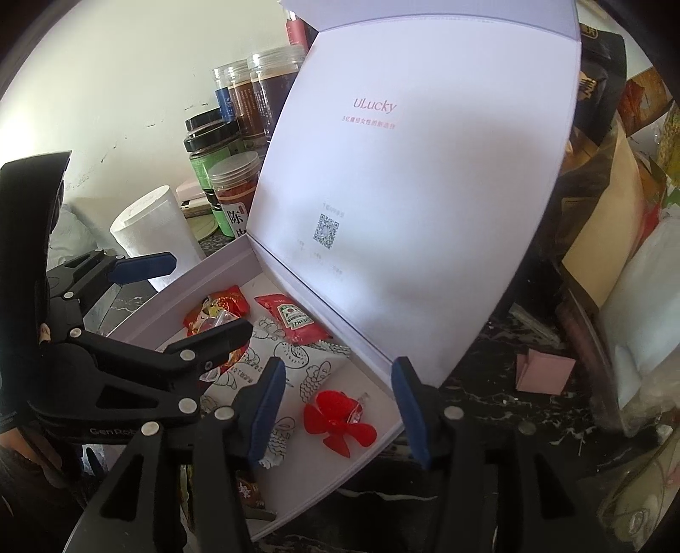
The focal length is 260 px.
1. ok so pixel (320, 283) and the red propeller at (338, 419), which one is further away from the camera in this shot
pixel (320, 283)
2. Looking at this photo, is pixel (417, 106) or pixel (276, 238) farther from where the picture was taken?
pixel (276, 238)
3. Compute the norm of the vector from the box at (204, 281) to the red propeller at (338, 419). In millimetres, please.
about 190 millimeters
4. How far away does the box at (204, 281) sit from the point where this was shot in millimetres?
about 245 millimeters
